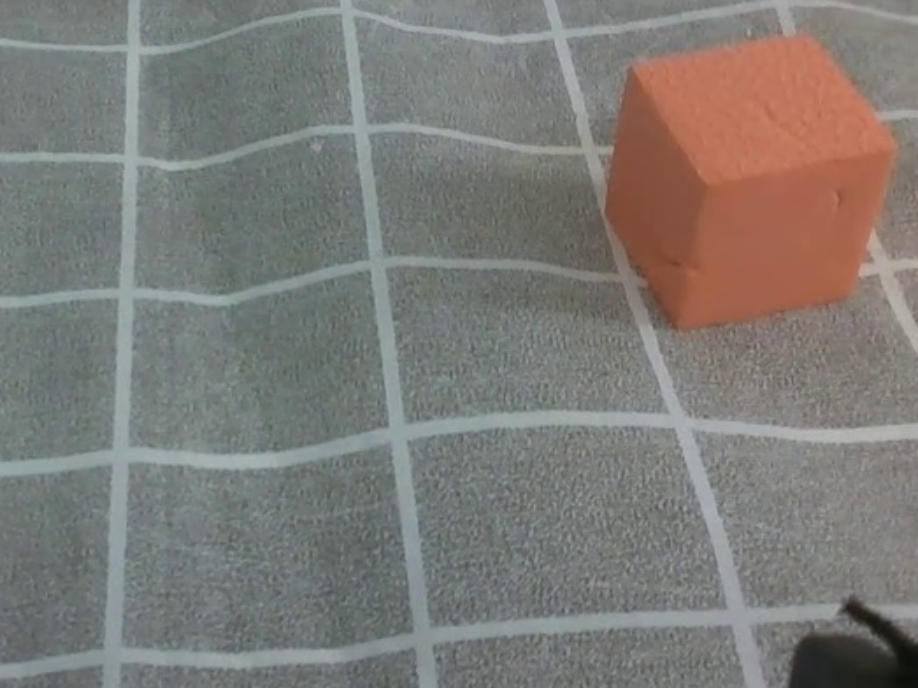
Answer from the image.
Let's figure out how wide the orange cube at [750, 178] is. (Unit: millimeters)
52

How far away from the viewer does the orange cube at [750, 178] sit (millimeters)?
264

